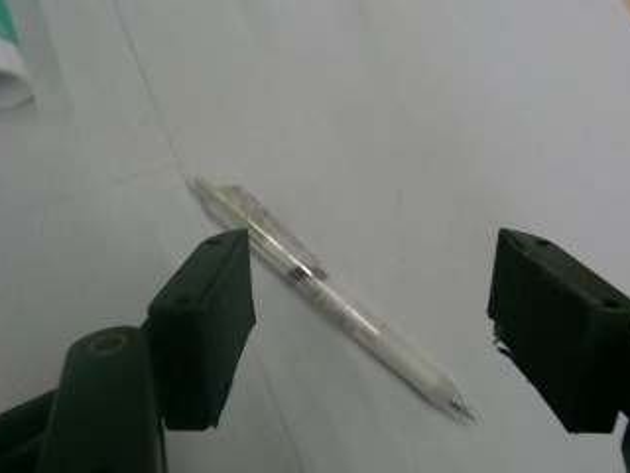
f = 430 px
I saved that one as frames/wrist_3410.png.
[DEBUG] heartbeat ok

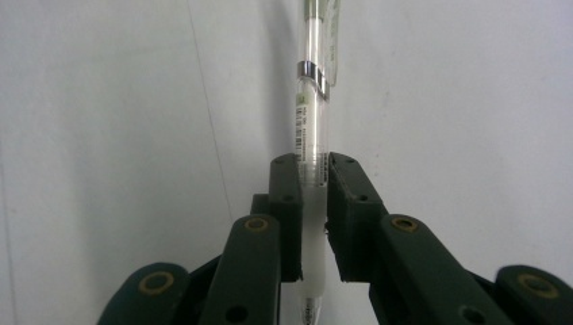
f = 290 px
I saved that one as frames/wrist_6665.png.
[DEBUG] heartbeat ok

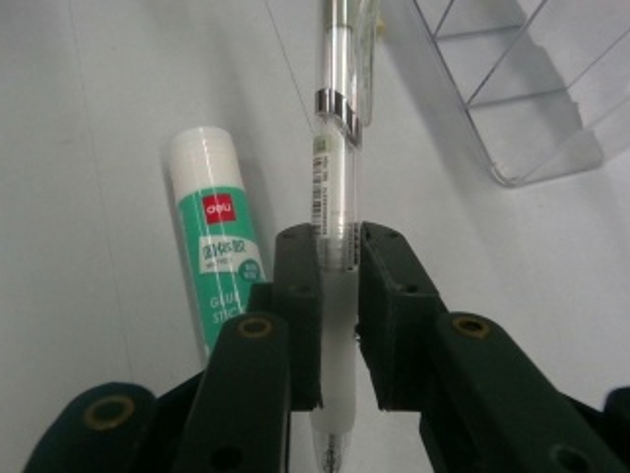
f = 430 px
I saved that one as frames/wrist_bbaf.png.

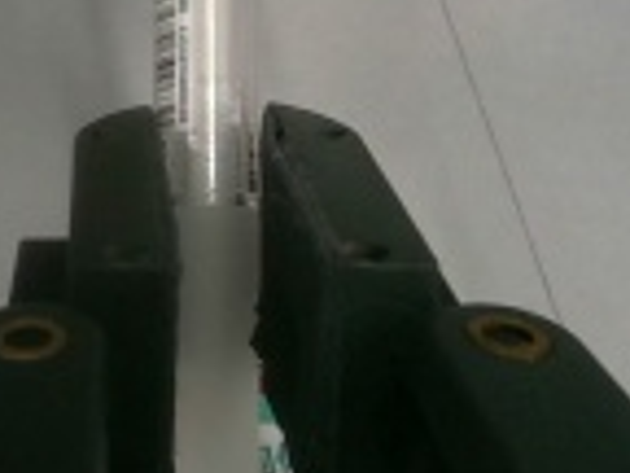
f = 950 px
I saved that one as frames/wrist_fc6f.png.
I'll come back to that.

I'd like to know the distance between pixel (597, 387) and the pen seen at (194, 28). About 1.7 in.
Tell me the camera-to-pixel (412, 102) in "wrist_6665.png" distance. It's roughly 5.9 in from the lens.
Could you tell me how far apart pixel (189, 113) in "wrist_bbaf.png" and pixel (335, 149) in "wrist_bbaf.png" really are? Around 4.8 in.
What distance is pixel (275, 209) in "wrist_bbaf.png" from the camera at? About 6.9 in.
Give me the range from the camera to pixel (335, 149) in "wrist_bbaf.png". The camera is 3.4 in from pixel (335, 149) in "wrist_bbaf.png".
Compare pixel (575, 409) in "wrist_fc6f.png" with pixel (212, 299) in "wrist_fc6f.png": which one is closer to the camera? The closer one is pixel (575, 409) in "wrist_fc6f.png".
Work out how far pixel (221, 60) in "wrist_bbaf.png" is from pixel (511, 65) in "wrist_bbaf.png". My estimate is 4.9 in.
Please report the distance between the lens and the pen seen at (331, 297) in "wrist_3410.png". Somewhere near 6.7 in.
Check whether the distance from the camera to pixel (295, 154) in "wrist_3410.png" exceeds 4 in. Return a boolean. true
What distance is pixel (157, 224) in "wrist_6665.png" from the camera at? Maybe 5.2 in.
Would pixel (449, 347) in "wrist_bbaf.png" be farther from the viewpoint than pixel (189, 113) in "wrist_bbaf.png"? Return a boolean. false
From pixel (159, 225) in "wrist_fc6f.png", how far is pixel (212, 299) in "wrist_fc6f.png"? ~0.7 in
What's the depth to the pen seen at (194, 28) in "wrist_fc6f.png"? About 3.2 in.
